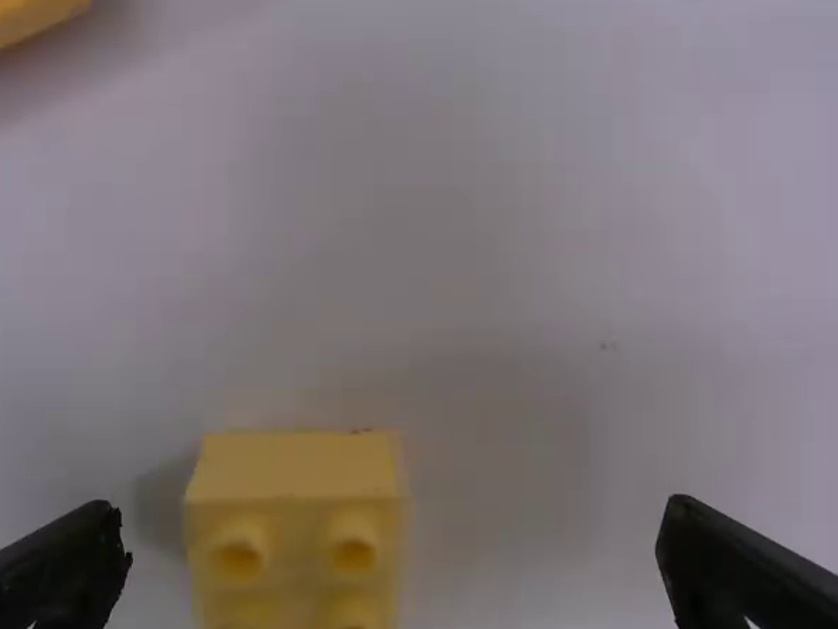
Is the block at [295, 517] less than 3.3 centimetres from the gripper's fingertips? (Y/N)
Y
